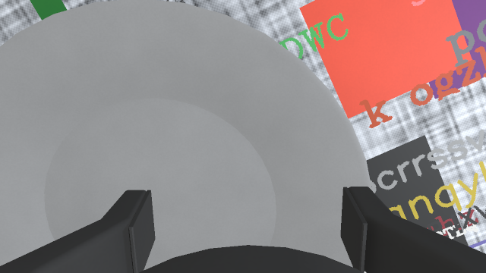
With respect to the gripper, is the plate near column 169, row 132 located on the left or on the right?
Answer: Left.
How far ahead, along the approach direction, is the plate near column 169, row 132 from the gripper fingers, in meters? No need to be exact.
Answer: 0.08 meters.
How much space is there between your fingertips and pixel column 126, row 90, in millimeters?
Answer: 101 millimeters.
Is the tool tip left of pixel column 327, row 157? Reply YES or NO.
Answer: YES.
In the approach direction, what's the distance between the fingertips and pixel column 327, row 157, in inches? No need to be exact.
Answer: 3 inches.
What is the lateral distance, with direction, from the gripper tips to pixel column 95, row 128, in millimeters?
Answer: Left by 72 millimeters.
